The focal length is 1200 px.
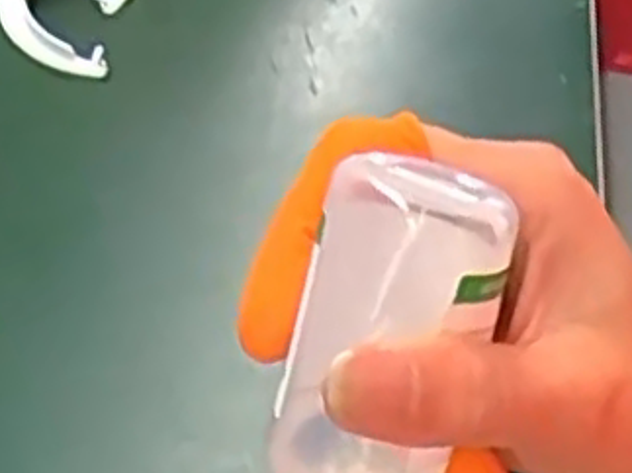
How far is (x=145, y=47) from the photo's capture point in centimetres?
41.2

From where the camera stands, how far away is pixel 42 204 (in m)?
0.359

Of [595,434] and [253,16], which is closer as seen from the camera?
[595,434]

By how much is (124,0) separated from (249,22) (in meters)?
0.044

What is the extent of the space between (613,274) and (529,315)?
1.9cm

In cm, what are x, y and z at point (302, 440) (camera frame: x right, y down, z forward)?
(-0.3, 4.0, 23.0)

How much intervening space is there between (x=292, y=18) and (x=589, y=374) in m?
0.236

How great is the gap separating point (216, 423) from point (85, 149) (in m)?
0.114

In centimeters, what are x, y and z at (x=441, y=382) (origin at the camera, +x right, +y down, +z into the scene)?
(2.1, 2.5, 19.9)

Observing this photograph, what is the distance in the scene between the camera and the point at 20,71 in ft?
1.338

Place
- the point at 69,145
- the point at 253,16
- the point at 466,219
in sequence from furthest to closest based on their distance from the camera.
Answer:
the point at 253,16, the point at 69,145, the point at 466,219

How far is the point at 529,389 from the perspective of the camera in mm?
207

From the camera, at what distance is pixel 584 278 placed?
233 mm

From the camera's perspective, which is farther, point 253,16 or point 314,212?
point 253,16

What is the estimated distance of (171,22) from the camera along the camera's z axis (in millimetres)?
424

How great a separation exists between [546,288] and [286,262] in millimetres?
51

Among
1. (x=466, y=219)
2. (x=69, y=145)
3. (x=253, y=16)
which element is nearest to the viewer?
(x=466, y=219)

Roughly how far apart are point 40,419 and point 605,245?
6.08 inches

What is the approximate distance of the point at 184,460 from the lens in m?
0.299

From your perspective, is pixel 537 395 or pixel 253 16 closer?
pixel 537 395

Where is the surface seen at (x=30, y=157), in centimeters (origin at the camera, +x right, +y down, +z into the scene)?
(-8.7, -2.4, 37.5)

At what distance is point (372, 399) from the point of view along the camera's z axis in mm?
194

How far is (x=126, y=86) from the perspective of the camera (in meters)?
0.400
